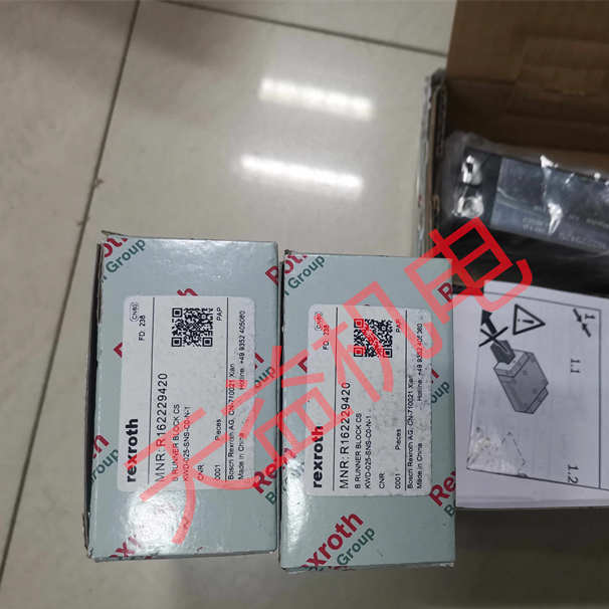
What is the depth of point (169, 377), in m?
0.257
